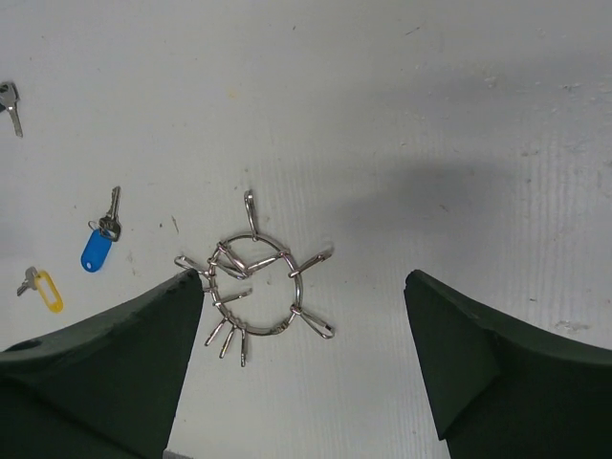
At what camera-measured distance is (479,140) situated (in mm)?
215

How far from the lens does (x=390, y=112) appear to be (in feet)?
0.759

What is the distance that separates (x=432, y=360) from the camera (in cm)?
11.7

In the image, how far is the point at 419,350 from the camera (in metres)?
0.132

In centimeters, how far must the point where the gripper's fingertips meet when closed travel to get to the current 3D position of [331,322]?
13.6

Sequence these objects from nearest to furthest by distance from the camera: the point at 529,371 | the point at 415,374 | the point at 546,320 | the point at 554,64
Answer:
1. the point at 529,371
2. the point at 554,64
3. the point at 546,320
4. the point at 415,374

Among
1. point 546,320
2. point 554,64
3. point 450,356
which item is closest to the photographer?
point 450,356

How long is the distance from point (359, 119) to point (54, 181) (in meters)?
0.315

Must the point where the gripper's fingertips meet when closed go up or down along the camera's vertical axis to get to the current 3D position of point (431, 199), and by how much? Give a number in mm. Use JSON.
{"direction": "up", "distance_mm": 38}

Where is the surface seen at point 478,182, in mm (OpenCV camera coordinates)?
(101, -30, 219)

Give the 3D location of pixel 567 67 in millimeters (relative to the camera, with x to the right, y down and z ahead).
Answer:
(136, -86, 193)

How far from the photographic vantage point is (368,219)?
24.9 centimetres

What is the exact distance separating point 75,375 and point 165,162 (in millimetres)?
267

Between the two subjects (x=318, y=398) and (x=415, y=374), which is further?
(x=318, y=398)

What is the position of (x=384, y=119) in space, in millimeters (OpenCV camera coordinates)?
(49, -71, 234)

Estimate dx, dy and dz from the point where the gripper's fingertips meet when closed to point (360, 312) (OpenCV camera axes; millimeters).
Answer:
(39, 39, 114)

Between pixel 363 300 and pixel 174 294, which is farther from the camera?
pixel 363 300

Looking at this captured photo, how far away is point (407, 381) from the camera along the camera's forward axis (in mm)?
259

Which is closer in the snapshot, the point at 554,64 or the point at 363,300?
the point at 554,64

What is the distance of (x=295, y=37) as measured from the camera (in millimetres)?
246

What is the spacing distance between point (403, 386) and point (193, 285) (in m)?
0.189

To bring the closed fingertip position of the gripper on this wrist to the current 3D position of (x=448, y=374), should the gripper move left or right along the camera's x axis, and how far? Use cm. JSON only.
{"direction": "right", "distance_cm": 4.1}

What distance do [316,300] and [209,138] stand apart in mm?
149

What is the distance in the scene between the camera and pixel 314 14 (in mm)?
239

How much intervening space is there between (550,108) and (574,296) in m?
0.107

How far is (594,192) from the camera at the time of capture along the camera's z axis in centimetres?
19.8

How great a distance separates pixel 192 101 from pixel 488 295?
0.826ft
